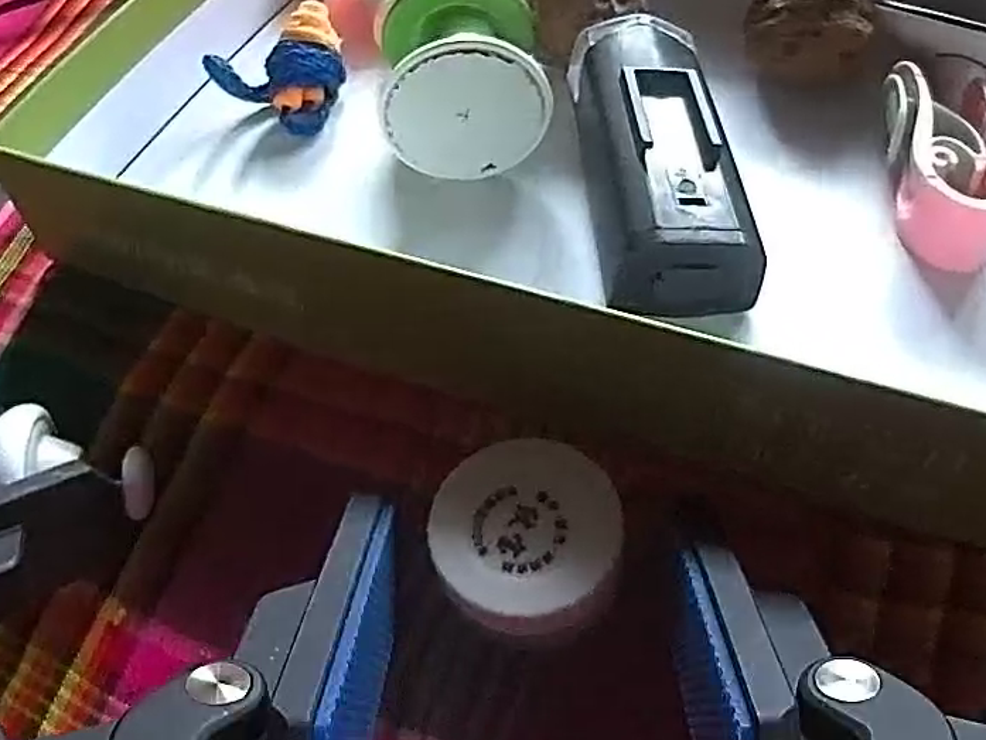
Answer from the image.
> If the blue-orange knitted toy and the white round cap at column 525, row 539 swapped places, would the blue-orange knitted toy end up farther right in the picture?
Yes
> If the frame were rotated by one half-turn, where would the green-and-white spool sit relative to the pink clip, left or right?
Right
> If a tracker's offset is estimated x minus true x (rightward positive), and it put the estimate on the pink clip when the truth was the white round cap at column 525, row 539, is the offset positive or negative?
Positive
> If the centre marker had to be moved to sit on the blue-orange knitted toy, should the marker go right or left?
Left
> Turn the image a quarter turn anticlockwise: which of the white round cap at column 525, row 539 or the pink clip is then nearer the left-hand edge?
The pink clip
